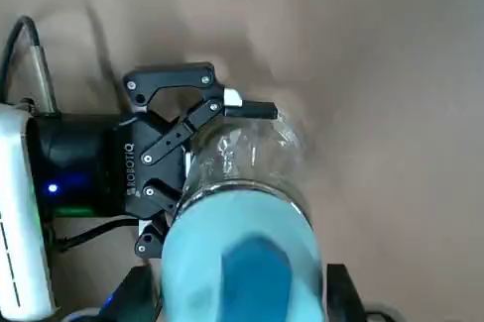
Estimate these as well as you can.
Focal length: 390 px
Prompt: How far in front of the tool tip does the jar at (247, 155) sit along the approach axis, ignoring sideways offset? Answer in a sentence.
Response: The jar at (247, 155) lies ahead of the gripper tips, along the gripper axis, by 4.6 centimetres.

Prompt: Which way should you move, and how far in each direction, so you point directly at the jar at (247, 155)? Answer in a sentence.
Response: To face the jar at (247, 155) head-on, the hand should translate 0.0 centimetres to the right and 4.3 centimetres up.

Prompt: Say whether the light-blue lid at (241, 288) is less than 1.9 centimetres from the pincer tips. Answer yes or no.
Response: No

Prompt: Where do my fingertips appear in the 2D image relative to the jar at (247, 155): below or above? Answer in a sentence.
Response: The fingertips appear below the jar at (247, 155) in the 2D image.

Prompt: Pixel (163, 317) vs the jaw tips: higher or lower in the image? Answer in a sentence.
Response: Pixel (163, 317) is lower in the image.

